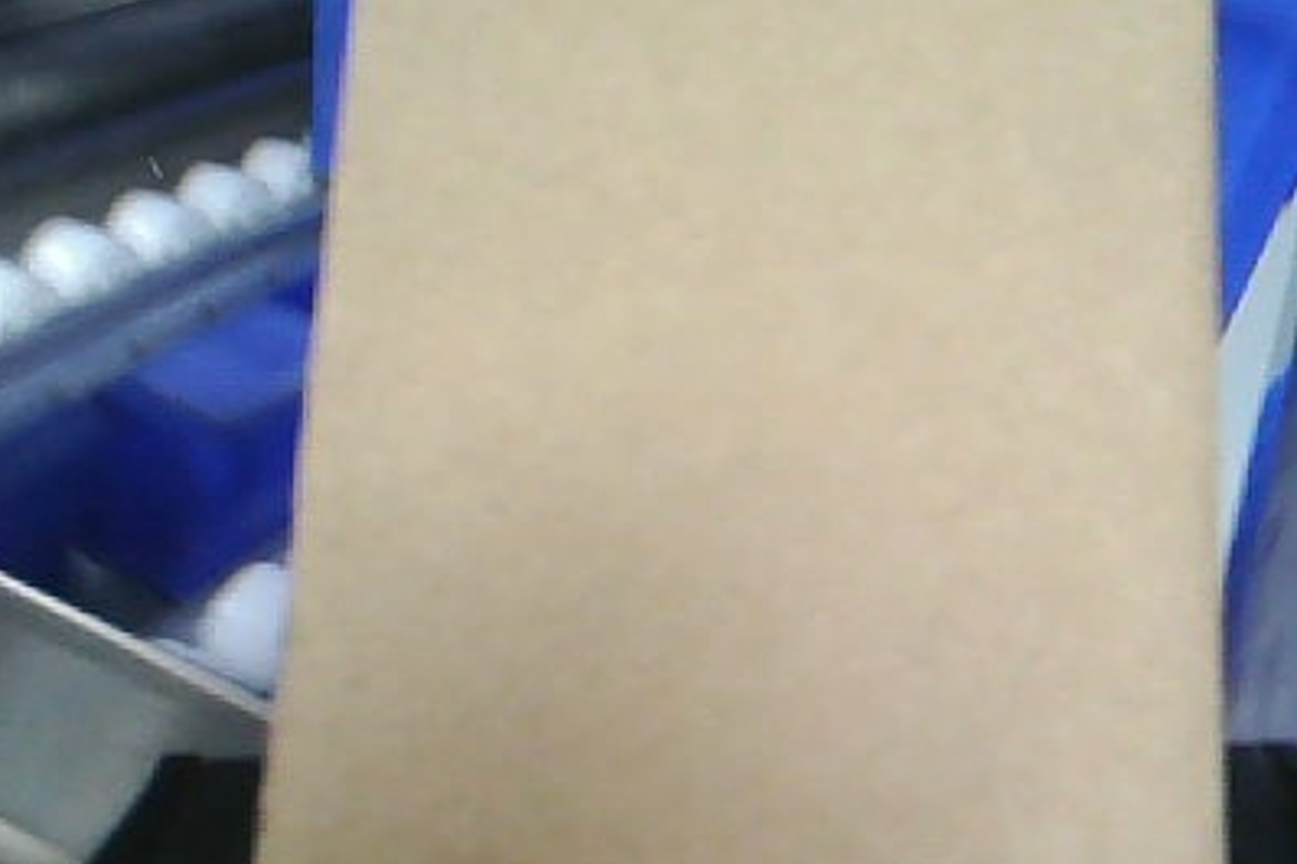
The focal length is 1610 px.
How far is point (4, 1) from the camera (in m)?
0.625
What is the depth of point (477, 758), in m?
0.087
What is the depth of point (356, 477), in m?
0.090
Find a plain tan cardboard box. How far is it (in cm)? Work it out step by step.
Location: (760, 340)
Edges: (301, 469), (1213, 469)
Apparent size = 1213 - 301 = 912 px
Real size ≈ 5.1 cm
Distance = focal length * real size / apparent size = 1610 * 5.1 / 912 = 9.0 cm
